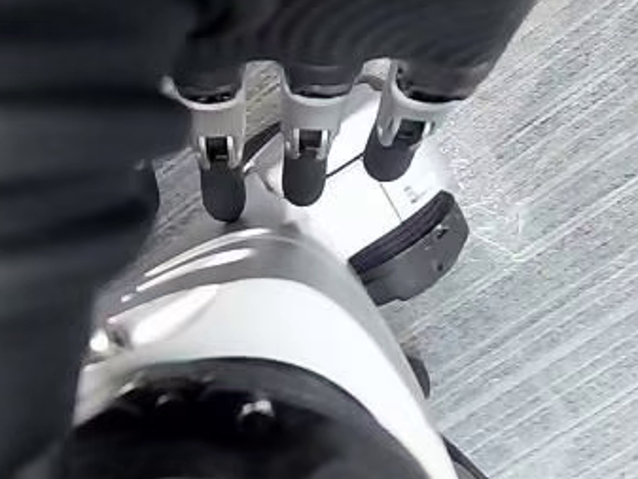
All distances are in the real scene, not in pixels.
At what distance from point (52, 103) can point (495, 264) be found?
653 mm

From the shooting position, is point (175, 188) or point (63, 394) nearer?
point (63, 394)

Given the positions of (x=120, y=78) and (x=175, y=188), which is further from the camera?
(x=175, y=188)

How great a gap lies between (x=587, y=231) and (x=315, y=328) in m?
0.56

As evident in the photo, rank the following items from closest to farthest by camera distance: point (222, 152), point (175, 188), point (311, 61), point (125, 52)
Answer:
point (125, 52), point (311, 61), point (222, 152), point (175, 188)

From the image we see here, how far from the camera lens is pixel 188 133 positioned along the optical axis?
0.216ft

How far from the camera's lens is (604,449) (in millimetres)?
730

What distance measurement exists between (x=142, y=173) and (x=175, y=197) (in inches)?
22.80

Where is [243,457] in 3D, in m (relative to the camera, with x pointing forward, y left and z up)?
(0.084, 0.011, -0.033)

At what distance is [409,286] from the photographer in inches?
22.56

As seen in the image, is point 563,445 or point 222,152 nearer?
point 222,152

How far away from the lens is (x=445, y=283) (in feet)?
2.17

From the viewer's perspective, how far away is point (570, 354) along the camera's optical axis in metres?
0.69

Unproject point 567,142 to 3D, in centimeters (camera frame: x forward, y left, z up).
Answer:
(64.4, -25.5, 10.1)

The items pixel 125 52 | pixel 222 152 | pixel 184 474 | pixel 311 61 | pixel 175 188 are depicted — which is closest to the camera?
pixel 125 52

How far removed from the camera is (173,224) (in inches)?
24.74

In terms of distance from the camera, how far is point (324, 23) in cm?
9.0

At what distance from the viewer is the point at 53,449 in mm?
58

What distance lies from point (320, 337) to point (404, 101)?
8.1 centimetres

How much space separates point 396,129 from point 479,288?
519 millimetres

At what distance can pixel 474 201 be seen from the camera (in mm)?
646

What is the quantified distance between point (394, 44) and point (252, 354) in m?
0.09

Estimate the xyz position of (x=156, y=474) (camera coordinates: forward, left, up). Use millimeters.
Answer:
(77, 23, -33)
